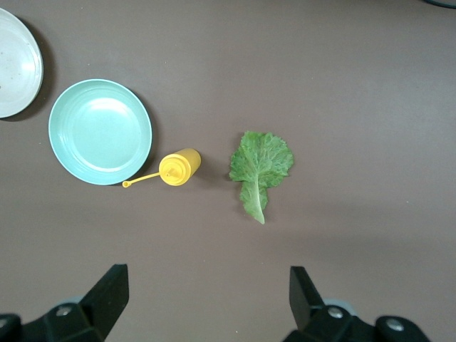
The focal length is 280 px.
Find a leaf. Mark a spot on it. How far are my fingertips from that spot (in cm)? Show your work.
Where the fingertips would meet: at (211, 272), depth ≈ 16.4 cm
Leaf: at (261, 160), depth ≈ 52.1 cm
Forward = object depth - fingertip depth = 52.1 - 16.4 = 35.7 cm
Right of the fingertips ≈ 7.1 cm
Down from the fingertips ≈ -8.2 cm
Distance = √(forward² + right² + down²) = √(35.7² + 7.1² + (-8.2)²) = 37.3 cm
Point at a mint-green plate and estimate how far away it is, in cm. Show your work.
Pixel: (100, 128)
Edges: (62, 93), (138, 169)
Size in pixels = √((138 - 62)² + (169 - 93)²) = 107 px
True size ≈ 19.8 cm
Depth = focal length × true size / size in pixels = 280 × 19.8 / 107 = 51.8 cm
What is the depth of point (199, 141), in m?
0.54
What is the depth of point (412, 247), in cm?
55.5
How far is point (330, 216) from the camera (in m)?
0.55
